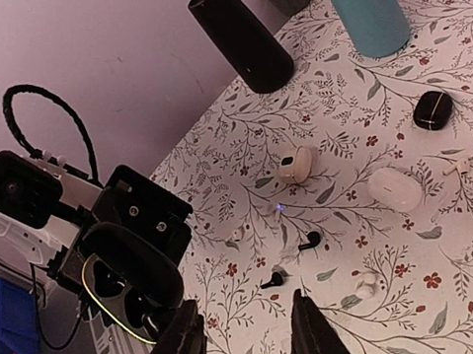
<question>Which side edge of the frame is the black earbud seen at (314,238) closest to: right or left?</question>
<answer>right</answer>
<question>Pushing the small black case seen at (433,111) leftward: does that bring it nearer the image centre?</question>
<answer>yes</answer>
